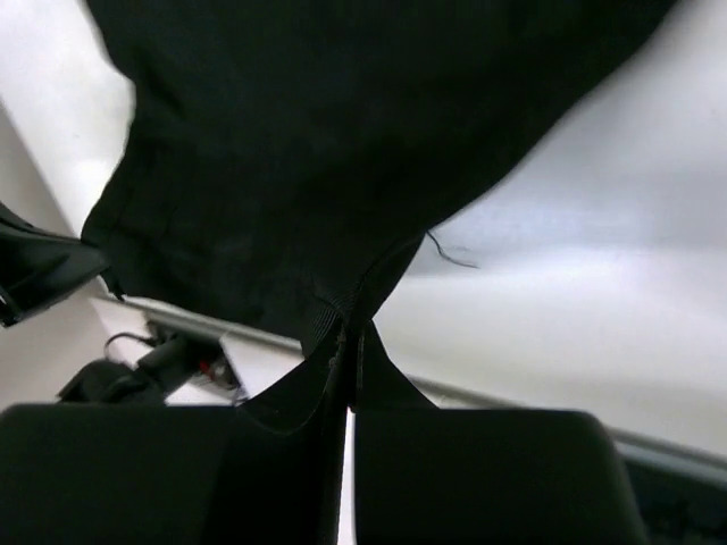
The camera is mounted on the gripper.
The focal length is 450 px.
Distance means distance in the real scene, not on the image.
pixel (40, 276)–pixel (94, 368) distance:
23 cm.
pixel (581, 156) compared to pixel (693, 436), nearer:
Pixel (581, 156).
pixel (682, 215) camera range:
21 cm.
